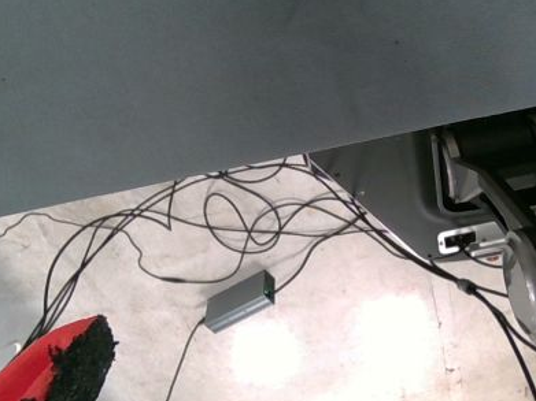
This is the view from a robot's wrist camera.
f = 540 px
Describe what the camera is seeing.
A flat grey surface fills the top of the view, and below it black cables loop across a pale, shiny floor around a grey box-shaped adapter. Dark and silvery equipment stands on the right, and a red piece with a rough black patch pokes in at the lower left.
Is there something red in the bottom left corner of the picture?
Yes, a red piece with a rough black patch shows in that corner.
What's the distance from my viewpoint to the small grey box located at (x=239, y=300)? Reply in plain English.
Seen from the camera, the small grey box located at (x=239, y=300) lies at a depth of 4.3 feet.
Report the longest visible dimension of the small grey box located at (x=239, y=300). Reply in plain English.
Based on the photo, the length of the small grey box located at (x=239, y=300) is estimated at 0.7 feet.
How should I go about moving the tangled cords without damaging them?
Loosen the loops gently by hand and avoid tugging, since some of them may be plugged in.
